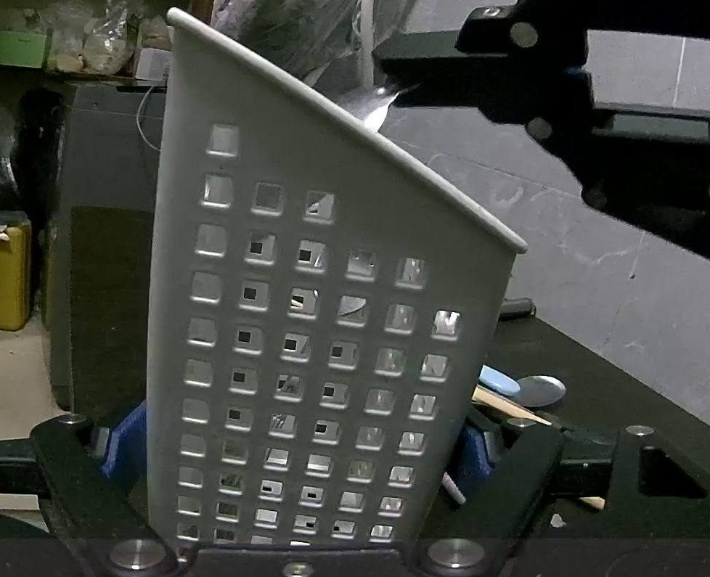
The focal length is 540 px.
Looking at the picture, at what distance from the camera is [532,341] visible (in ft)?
1.657

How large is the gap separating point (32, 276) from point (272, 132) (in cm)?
186.9

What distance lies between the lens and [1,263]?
1.413m

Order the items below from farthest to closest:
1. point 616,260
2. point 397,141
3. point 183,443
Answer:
point 397,141 → point 616,260 → point 183,443

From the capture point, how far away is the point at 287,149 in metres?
0.090

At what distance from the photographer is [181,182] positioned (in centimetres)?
9.3

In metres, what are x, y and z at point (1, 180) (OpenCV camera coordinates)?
(-1.108, -0.338, 1.426)

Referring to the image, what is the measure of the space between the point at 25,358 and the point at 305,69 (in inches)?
50.08

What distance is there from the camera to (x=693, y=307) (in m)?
0.430

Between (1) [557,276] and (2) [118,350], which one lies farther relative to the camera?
(1) [557,276]

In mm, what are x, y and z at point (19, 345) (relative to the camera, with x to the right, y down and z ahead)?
(-1056, 193, 1482)

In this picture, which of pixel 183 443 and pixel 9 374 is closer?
pixel 183 443

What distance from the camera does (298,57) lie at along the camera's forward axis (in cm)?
73.8

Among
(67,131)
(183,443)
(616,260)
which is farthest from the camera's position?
(67,131)

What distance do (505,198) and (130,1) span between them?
175.5 cm

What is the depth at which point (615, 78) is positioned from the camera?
1.631 ft

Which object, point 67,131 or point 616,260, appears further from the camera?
point 67,131

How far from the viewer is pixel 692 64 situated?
1.364 ft

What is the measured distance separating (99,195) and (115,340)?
3.087ft

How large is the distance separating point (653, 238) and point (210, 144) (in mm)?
496

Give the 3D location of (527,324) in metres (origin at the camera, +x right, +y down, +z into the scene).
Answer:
(0.182, 0.038, 0.551)

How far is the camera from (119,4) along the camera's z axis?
169.0 centimetres

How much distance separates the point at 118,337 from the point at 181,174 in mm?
260
